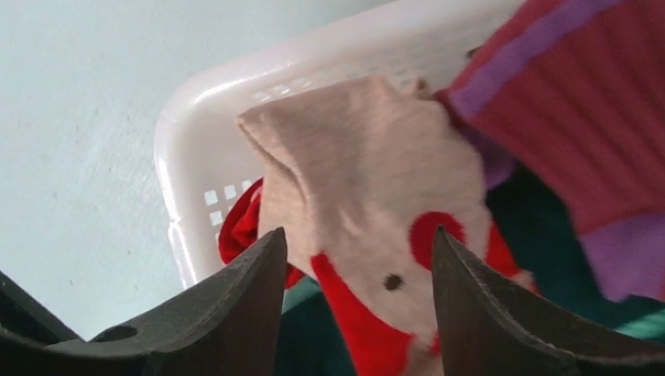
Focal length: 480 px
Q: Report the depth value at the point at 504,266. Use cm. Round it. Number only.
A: 18
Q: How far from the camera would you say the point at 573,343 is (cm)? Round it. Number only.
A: 7
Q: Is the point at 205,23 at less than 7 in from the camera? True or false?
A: false
